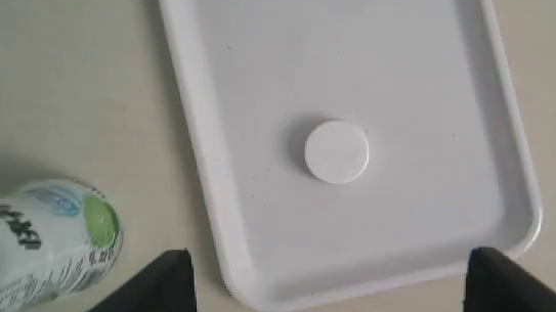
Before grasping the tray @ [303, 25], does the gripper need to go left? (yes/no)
Yes
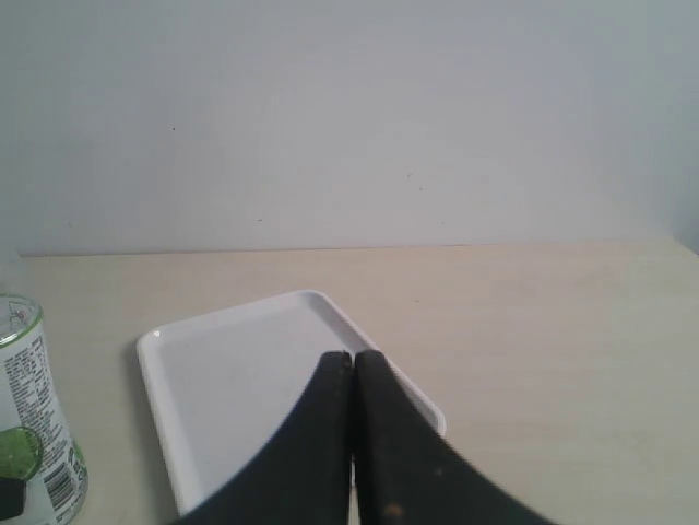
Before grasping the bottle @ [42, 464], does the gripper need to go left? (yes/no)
Yes
